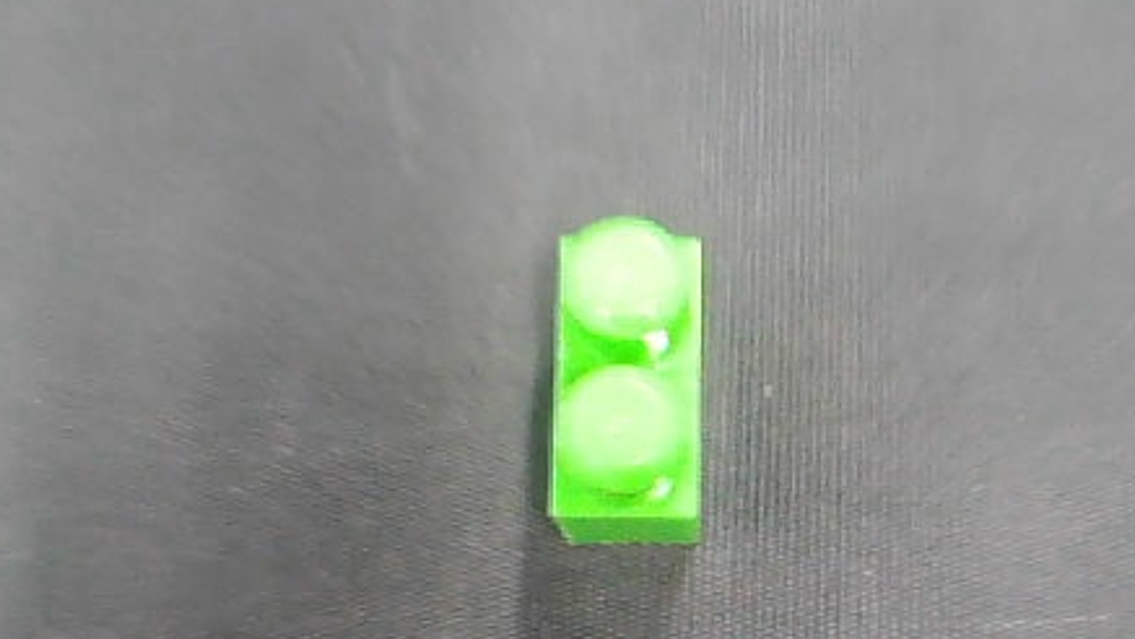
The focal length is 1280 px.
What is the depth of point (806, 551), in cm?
28.4
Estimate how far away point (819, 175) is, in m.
0.307
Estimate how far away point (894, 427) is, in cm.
29.2
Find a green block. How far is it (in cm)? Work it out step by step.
Location: (629, 274)
Endpoints: (554, 379), (699, 379)
Span in the image = 699 − 554 = 145 px
True span ≈ 2.9 cm
Distance from the camera = focal length × true span ÷ span in the image = 1280 × 2.9 ÷ 145 = 25.6 cm
